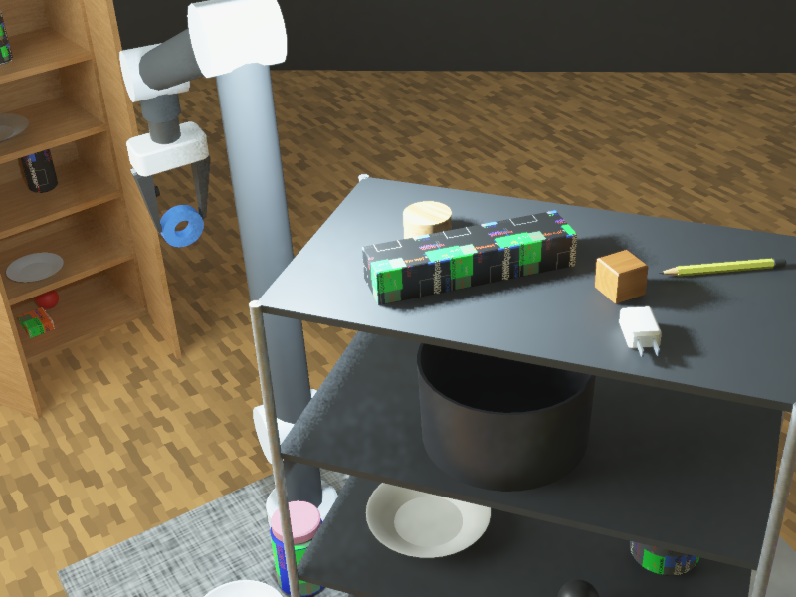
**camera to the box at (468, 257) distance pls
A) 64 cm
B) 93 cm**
B

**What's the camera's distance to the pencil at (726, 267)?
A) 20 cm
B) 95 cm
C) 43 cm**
B

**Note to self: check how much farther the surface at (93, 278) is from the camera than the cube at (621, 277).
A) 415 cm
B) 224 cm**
B

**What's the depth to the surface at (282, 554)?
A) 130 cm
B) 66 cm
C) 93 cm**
A

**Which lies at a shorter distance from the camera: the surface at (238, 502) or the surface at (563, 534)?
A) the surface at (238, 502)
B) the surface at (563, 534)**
B

